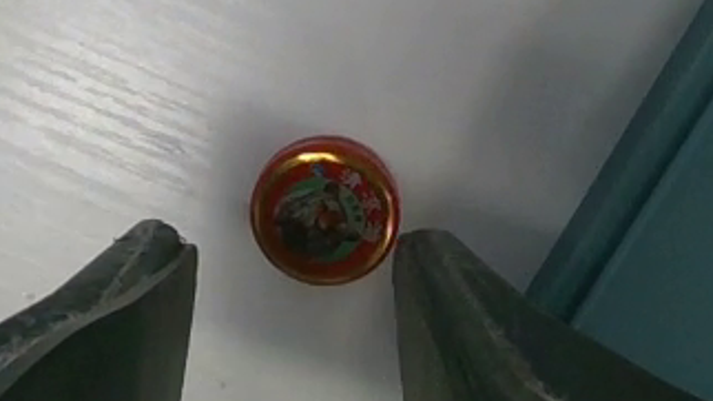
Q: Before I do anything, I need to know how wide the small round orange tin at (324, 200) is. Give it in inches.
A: 1.0 in.
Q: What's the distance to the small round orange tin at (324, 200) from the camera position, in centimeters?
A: 16.4 cm.
